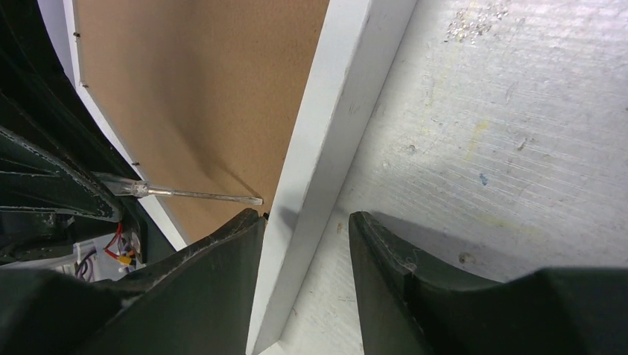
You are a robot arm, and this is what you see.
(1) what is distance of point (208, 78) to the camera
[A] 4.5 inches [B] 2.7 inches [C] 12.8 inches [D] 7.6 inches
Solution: [D] 7.6 inches
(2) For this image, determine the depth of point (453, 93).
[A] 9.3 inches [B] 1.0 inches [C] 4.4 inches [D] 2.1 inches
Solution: [C] 4.4 inches
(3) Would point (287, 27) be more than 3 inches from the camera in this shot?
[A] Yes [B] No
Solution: [A] Yes
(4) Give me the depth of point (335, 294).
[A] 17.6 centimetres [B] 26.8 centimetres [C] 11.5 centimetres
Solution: [A] 17.6 centimetres
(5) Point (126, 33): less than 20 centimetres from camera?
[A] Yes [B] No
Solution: [B] No
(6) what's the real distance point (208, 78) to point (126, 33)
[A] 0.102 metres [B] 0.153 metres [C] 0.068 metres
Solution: [B] 0.153 metres
